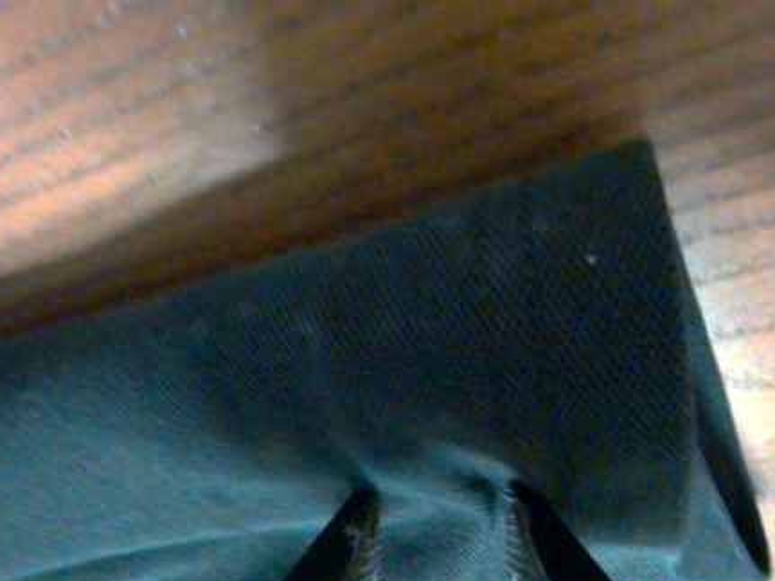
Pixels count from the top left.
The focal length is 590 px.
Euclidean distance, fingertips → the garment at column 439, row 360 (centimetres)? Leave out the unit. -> 3.1
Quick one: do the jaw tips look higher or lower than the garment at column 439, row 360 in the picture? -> lower
